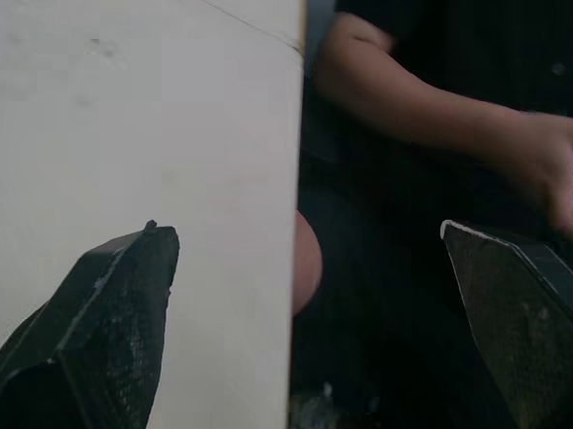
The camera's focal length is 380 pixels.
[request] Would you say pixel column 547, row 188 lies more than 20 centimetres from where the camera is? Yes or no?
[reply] Yes
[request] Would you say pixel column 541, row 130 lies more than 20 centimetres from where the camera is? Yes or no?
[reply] Yes
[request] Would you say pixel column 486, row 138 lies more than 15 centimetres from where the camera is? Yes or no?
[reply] Yes
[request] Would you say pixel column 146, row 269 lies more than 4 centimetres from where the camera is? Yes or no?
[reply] Yes
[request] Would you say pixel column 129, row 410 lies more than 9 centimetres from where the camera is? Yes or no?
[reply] No
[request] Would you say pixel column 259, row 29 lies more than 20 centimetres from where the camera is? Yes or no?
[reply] Yes
